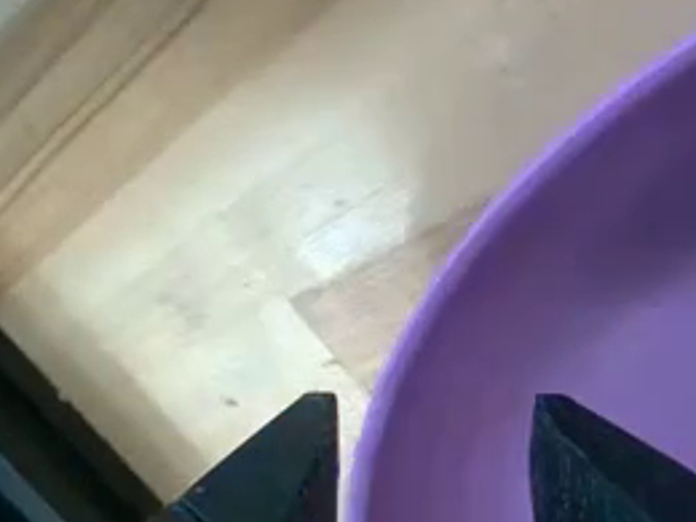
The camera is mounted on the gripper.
the point at (587, 279) depth from viewpoint: 12.1 cm
est. distance the point at (132, 84) to the point at (576, 70): 6.6 cm
the point at (124, 445) depth estimate: 16.4 cm
range the point at (127, 124) to the point at (467, 435): 7.1 cm
